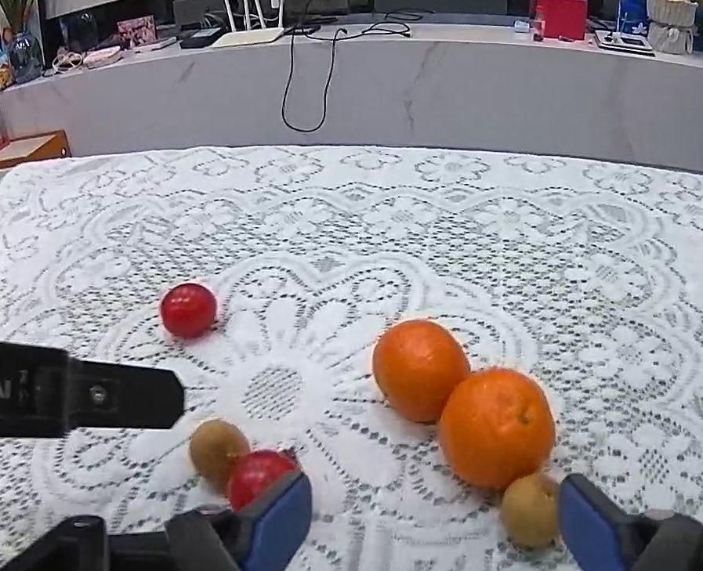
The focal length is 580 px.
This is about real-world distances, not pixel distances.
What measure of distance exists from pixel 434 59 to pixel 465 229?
1.192 meters

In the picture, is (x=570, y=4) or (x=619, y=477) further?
(x=570, y=4)

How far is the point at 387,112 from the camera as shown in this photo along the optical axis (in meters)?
1.558

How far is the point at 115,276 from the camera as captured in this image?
39.2cm

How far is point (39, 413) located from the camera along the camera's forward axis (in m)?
0.112

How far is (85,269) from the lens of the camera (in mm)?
408

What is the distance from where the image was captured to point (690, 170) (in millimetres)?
1408

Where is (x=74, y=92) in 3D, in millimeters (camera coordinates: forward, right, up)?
(1747, -944, 657)

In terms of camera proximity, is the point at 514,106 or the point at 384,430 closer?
the point at 384,430

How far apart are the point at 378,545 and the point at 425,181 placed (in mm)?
317

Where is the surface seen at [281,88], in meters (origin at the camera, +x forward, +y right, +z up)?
(1.585, -0.206, 0.554)

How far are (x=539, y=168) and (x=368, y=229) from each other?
17.1 centimetres

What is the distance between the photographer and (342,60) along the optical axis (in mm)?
1502

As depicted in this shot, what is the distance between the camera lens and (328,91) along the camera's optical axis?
1.559 m

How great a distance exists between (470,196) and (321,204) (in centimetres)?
11.2

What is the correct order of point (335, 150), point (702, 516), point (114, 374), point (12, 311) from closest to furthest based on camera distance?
point (114, 374), point (702, 516), point (12, 311), point (335, 150)

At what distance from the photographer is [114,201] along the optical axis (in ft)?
1.650
